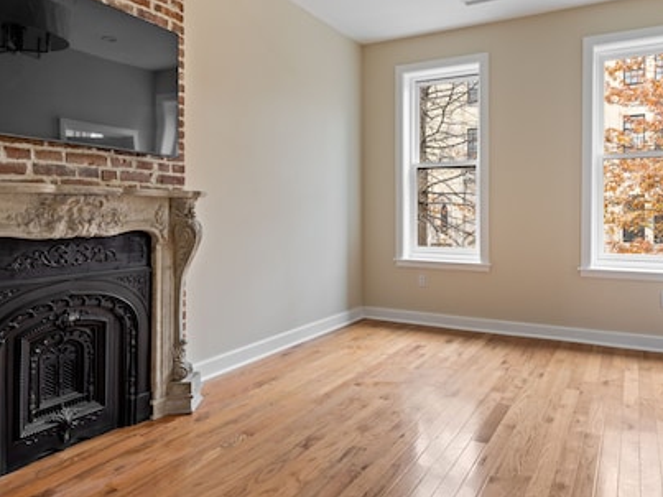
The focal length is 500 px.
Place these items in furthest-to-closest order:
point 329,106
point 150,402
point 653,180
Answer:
1. point 329,106
2. point 653,180
3. point 150,402

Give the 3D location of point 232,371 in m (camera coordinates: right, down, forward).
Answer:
(-0.67, 0.86, 3.68)

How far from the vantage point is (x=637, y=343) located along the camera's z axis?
382 cm

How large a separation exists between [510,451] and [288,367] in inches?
71.3

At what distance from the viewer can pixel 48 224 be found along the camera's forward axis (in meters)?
2.39

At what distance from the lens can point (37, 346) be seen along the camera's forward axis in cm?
250

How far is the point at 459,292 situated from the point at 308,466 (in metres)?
2.80

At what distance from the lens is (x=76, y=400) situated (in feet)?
8.82

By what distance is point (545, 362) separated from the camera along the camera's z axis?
3587 millimetres

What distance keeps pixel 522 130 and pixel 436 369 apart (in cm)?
225

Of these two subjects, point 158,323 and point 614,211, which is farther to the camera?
point 614,211

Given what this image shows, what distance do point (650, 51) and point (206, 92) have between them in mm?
3494

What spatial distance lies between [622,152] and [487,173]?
3.77ft

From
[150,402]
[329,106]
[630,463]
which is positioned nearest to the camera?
[630,463]

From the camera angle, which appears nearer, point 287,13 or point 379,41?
point 287,13

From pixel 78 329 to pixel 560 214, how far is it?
3.61 m

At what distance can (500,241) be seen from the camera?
4.44 meters

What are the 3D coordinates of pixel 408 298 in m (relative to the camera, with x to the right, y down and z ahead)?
(0.80, 0.50, 5.00)

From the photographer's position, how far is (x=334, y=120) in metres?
4.76

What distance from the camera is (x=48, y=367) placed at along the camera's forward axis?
8.45ft

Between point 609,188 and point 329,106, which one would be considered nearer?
point 609,188

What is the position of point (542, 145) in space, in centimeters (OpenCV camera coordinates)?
(186, -91, 415)

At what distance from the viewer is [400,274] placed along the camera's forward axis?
5047 millimetres
